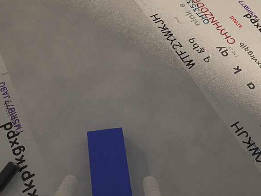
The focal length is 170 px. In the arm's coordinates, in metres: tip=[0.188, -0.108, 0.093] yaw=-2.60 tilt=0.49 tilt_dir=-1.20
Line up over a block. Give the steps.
Block: pixel (109, 172)
Going straight down, the gripper lands at: (108, 177)
Gap right in the picture ≈ 0.001 m
Gap up in the picture ≈ 0.005 m
Picture right, in the arm's axes = (cos(yaw), sin(yaw)) = (cos(-2.60), sin(-2.60)) = (-0.857, -0.516)
Picture up, in the arm's axes = (-sin(yaw), cos(yaw)) = (0.516, -0.857)
Move = gap right · picture right + gap up · picture up = 0.001 · (-0.857, -0.516) + 0.005 · (0.516, -0.857) = (0.002, -0.005) m
Target = tip + move = (0.188, -0.108) + (0.002, -0.005) = (0.190, -0.113) m
Distance to move = √(0.002² + (-0.005)²) = 0.005 m
Lined up before moving (within 0.02 m)? 0.005 < 0.02, so yes
